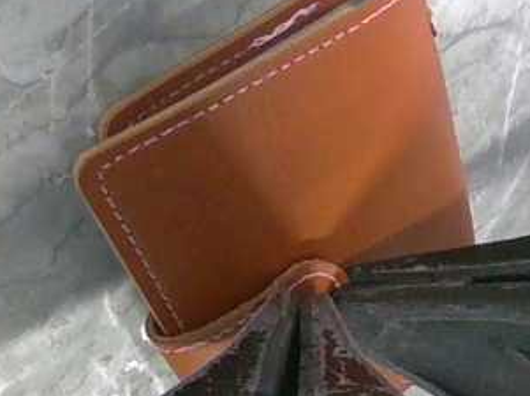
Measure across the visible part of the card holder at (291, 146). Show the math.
Real size ~ 7.0 cm
Edges: (109, 241), (444, 85)
Apparent size = sqrt((444 - 109)**2 + (241 - 85)**2) = 370 px
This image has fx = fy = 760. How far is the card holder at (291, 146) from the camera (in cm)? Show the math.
Distance = focal length * real size / apparent size = 760 * 7.0 / 370 = 14.4 cm
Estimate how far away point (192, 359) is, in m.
0.148
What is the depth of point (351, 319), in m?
0.153
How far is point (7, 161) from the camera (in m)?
0.127
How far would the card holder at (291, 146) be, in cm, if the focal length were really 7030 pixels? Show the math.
Distance = focal length * real size / apparent size = 7030 * 7.0 / 370 = 133.0 cm
